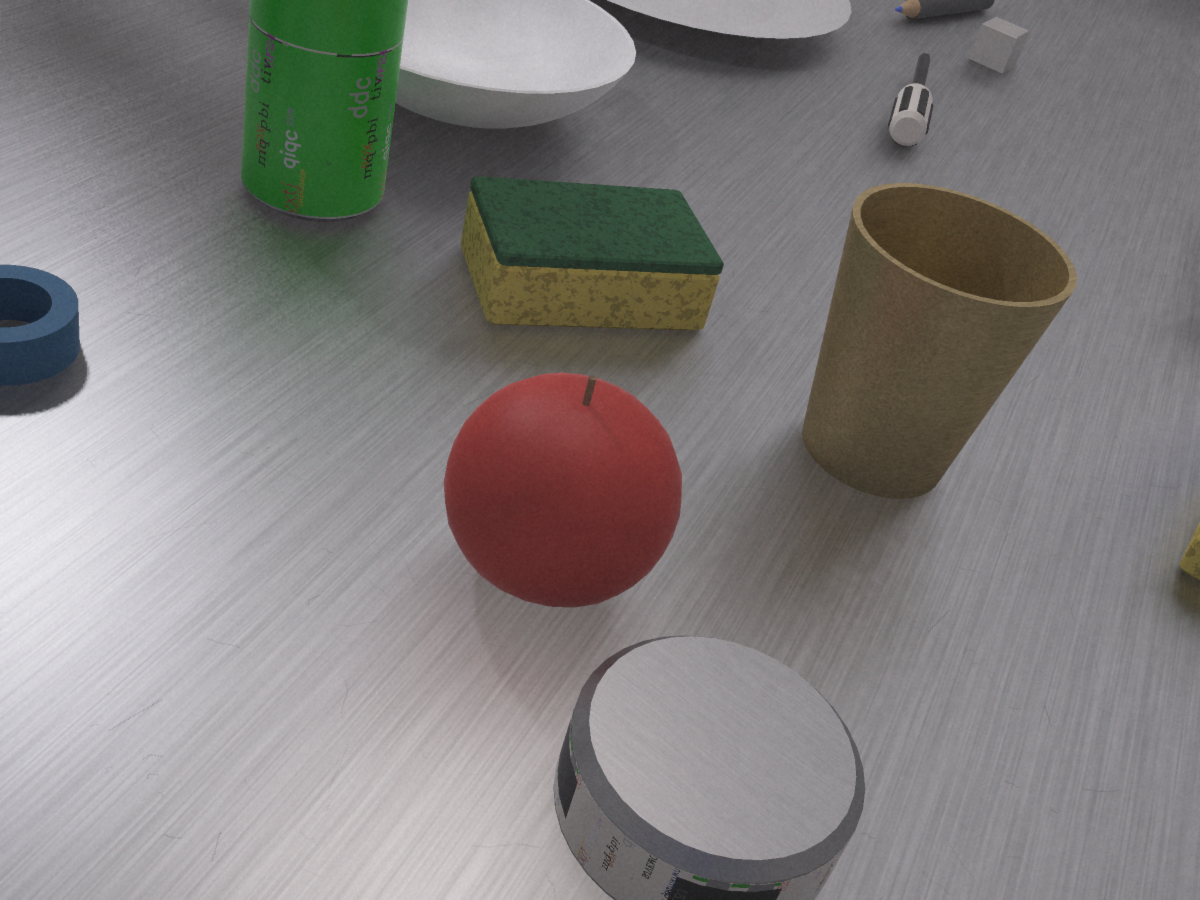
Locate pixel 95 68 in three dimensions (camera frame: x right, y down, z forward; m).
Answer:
(-0.258, -0.195, 0.667)

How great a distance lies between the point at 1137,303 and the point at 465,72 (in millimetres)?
398

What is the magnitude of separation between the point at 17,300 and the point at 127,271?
55mm

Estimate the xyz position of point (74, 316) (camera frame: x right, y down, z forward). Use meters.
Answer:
(-0.191, -0.049, 0.476)

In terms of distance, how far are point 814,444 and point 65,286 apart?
11.70 inches

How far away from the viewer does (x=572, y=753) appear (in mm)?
357

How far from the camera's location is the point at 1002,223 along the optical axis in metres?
0.52

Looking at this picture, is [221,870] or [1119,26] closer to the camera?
[221,870]

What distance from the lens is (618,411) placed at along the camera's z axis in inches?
16.24

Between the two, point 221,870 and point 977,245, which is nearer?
point 221,870

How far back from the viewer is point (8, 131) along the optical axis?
23.67 inches

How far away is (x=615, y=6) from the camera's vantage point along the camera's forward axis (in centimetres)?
89.9

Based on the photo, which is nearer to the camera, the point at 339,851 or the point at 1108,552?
the point at 339,851

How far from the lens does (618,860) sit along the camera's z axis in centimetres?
34.5

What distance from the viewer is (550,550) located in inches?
15.65

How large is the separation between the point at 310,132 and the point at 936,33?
2.006 feet

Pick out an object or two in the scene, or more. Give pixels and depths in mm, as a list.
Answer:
- can [706,776]: 354 mm
- bowl [508,60]: 774 mm

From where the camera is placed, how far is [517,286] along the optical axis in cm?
55.2
